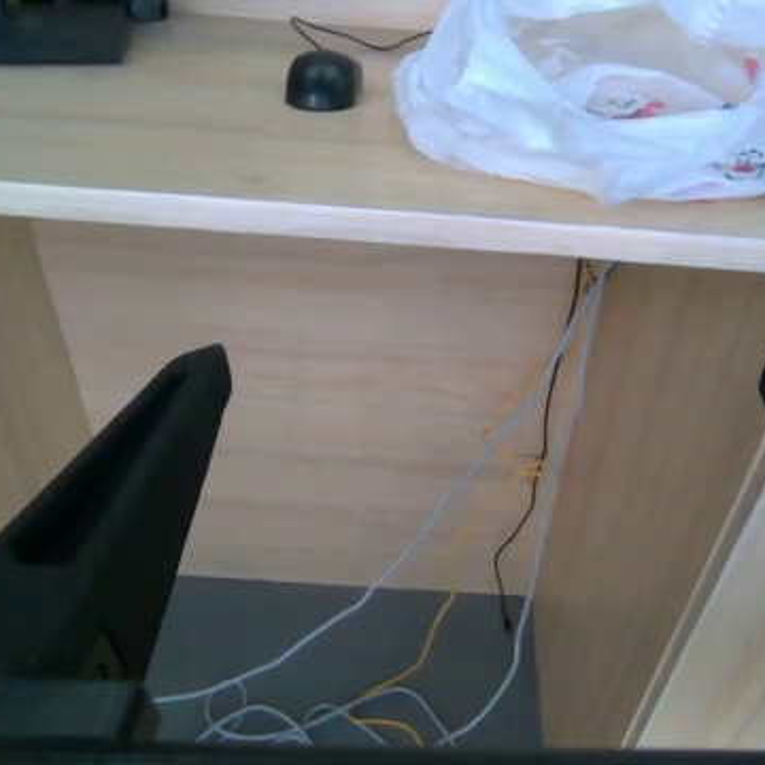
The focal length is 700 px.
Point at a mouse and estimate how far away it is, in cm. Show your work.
Location: (326, 71)
Edge pixels: (287, 81), (360, 81)
Size in pixels = 360 - 287 = 73 px
Physical size ≈ 5.2 cm
Depth = focal length · physical size / size in pixels = 700 · 5.2 / 73 = 49.9 cm
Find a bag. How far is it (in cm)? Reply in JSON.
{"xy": [623, 98], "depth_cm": 50.0}
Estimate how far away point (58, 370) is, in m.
0.977
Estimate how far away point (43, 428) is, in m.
0.951
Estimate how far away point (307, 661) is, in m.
1.173
